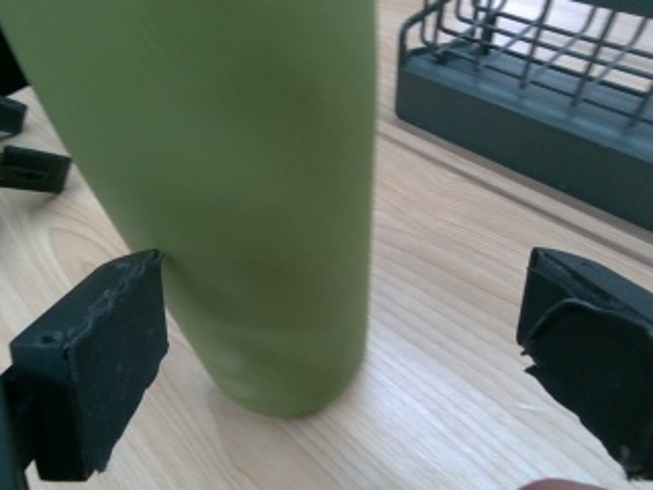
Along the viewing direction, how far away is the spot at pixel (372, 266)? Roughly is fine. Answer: about 23 cm
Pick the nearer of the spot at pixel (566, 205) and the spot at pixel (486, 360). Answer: the spot at pixel (486, 360)
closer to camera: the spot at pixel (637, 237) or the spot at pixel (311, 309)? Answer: the spot at pixel (311, 309)
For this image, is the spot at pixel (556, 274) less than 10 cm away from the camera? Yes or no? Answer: yes
